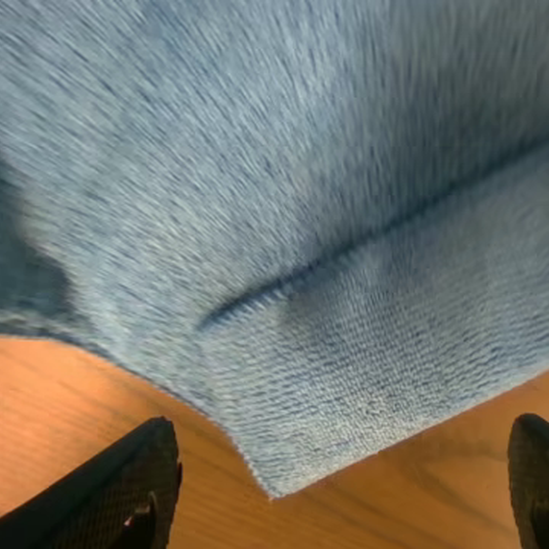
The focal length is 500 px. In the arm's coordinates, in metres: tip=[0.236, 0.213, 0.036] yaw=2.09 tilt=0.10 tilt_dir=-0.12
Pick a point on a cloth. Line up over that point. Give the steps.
Cloth: pixel (333, 205)
Where the gripper would land: (348, 313)
Gap right in the image ≈ -0.004 m
Gap up in the image ≈ 0.031 m
Image right, in the arm's axes = (cos(yaw), sin(yaw)) = (cos(2.09), sin(2.09)) = (-0.496, 0.868)
Image up, in the arm's axes = (-sin(yaw), cos(yaw)) = (-0.868, -0.496)
Move = gap right * image right + gap up * image up = -0.004 * (-0.496, 0.868) + 0.031 * (-0.868, -0.496) = (-0.025, -0.019) m
Target = tip + move = (0.236, 0.213) + (-0.025, -0.019) = (0.211, 0.194) m
Distance to move = sqrt((-0.025)^2 + (-0.019)^2) = 0.031 m
Already lined up (within 0.02 m)? 0.031 >= 0.02, so no
